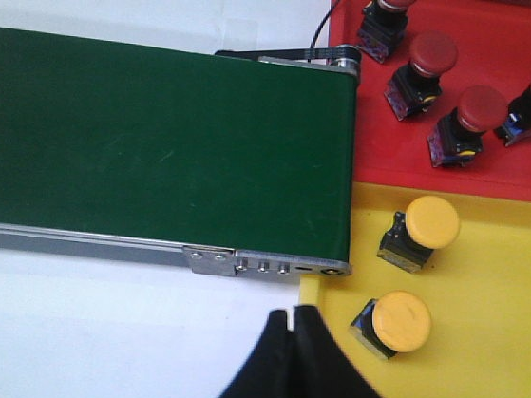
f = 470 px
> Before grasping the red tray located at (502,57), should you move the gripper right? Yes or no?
Yes
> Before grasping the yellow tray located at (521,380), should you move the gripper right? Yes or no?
Yes
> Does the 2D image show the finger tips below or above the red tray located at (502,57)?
Below
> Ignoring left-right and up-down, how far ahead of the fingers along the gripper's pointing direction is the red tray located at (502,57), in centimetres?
About 39.6 centimetres
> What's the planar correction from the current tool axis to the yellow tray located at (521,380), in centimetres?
Right by 17.2 centimetres / down by 17.3 centimetres
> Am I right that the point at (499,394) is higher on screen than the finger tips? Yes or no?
No
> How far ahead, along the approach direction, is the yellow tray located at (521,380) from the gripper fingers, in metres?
About 0.198 metres
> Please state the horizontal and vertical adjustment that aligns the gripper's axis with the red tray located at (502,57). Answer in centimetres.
Right by 20.5 centimetres / up by 5.5 centimetres
